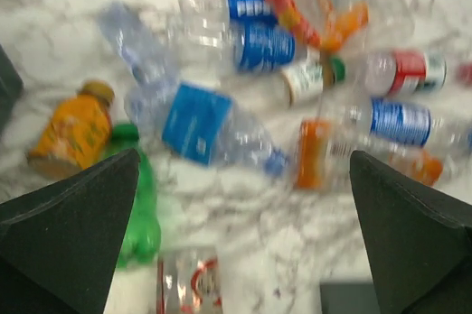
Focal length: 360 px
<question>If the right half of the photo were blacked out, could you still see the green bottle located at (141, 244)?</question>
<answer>Yes.</answer>
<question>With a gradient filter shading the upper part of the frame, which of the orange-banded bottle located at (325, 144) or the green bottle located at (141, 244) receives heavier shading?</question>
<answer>The orange-banded bottle.</answer>
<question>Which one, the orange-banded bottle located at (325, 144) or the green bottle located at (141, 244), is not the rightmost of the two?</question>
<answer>The green bottle.</answer>
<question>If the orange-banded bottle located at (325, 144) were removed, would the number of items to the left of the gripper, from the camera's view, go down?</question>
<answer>No.</answer>
